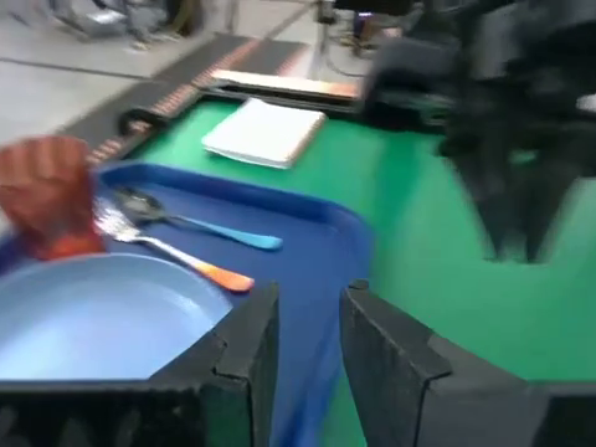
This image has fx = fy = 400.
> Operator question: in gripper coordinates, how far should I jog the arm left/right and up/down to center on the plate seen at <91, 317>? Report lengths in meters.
left by 0.174, then down by 0.142
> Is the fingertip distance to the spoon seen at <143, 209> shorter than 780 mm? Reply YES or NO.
YES
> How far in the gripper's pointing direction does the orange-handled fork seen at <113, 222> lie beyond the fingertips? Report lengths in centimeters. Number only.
34.8
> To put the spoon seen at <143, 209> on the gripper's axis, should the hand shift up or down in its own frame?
down
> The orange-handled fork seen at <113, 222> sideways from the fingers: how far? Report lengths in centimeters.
left by 19.9
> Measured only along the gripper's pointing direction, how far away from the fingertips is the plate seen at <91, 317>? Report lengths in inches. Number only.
8.4
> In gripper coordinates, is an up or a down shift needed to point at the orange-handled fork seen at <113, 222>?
down
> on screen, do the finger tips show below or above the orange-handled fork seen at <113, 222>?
below
